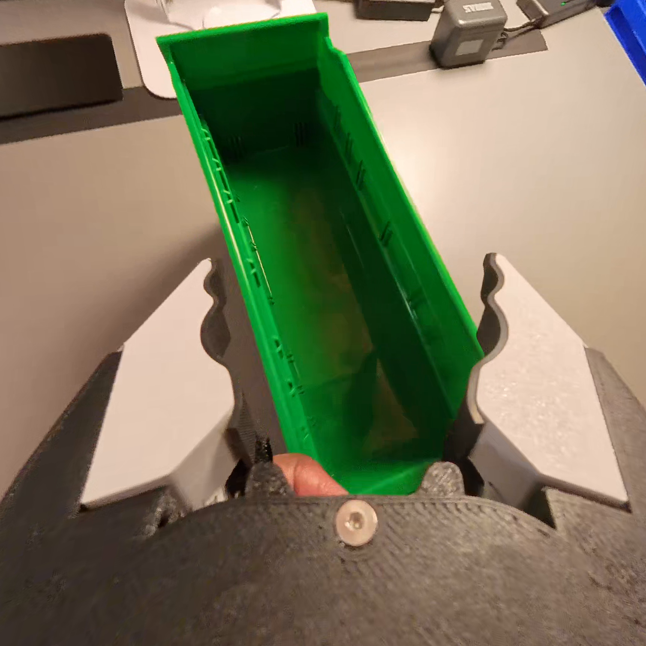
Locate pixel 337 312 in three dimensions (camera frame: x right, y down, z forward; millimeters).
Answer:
(13, -10, 264)

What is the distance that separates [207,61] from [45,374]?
0.304 meters

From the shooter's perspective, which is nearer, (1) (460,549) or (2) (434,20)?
(1) (460,549)

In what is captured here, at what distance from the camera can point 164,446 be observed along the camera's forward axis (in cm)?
7.0

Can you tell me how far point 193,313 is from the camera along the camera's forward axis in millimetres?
103

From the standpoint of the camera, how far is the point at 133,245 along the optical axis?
36.7 cm

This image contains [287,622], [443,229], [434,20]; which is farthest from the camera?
[434,20]

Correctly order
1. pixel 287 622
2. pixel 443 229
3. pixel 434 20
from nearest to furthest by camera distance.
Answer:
pixel 287 622 < pixel 443 229 < pixel 434 20

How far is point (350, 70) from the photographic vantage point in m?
0.195

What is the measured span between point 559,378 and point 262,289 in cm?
16.3

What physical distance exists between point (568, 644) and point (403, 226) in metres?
0.179

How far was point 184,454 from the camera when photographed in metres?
0.069

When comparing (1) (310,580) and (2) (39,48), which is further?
(2) (39,48)

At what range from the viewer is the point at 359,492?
199 millimetres

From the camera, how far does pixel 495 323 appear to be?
93 millimetres

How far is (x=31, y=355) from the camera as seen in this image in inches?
13.67

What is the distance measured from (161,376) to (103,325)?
318mm

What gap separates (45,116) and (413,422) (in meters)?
0.487

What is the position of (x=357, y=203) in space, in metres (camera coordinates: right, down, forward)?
(0.027, -0.089, 0.245)

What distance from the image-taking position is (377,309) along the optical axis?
10.00 inches

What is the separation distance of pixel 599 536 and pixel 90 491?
0.082m

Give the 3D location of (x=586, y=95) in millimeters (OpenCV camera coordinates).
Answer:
(371, -320, 420)
